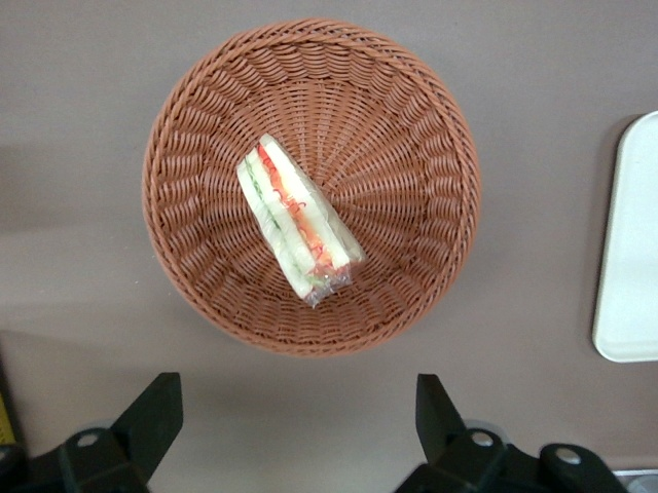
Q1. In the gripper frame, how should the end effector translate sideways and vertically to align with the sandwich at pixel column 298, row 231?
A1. Left by 12 millimetres, then up by 44 millimetres

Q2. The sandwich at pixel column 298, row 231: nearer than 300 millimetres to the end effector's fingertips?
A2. Yes

